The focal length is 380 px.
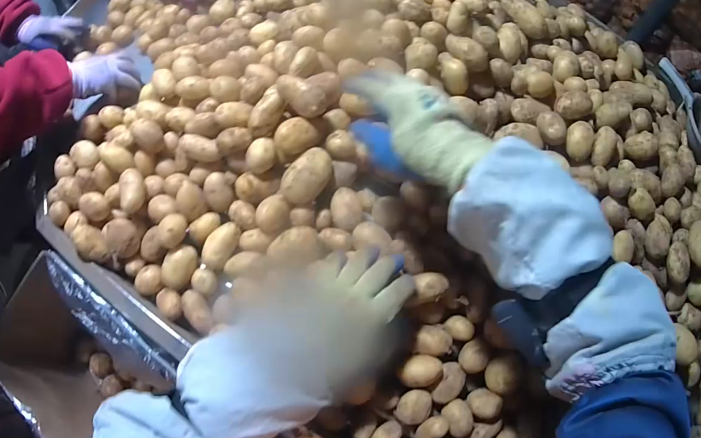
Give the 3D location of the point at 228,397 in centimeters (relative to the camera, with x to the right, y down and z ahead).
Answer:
(-9.5, 14.8, 27.2)

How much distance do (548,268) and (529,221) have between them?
3.9cm

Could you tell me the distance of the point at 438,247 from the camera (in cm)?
49.6

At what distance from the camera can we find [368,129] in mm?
377

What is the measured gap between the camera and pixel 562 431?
0.679 feet

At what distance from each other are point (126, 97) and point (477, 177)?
2.085 feet

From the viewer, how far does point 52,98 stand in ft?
1.394

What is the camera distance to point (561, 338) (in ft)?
0.828

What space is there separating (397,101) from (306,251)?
0.228 metres

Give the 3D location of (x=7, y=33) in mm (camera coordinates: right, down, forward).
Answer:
(-710, -437, 481)

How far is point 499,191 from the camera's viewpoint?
0.281 m

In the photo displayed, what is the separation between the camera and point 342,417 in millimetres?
425

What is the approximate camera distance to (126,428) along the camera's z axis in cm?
24.2

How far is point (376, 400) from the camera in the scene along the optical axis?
1.438 ft

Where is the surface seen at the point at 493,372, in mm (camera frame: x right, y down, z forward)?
(192, 189, 429)
